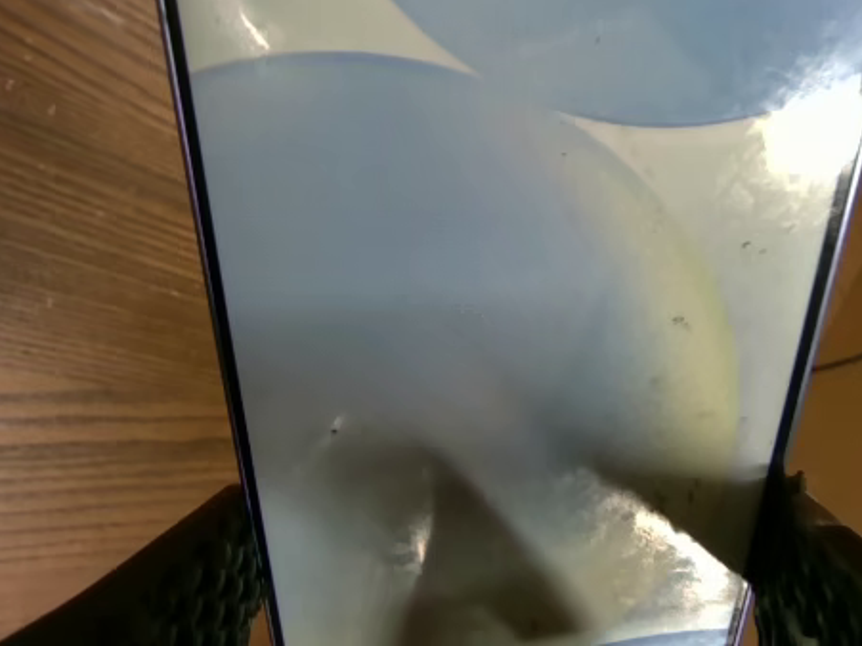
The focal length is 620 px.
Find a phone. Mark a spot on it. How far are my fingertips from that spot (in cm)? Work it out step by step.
Where the fingertips would meet: pixel (479, 523), depth ≈ 9.5 cm
Phone: pixel (528, 148), depth ≈ 6.9 cm
Forward = object depth - fingertip depth = 6.9 - 9.5 = -2.6 cm
Right of the fingertips ≈ 0.6 cm
Down from the fingertips ≈ -5.1 cm
Total distance = √(forward² + right² + down²) = √((-2.6)² + 0.6² + (-5.1)²) = 5.8 cm
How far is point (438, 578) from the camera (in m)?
0.10
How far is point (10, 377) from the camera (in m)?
0.23
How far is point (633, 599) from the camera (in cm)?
9.8
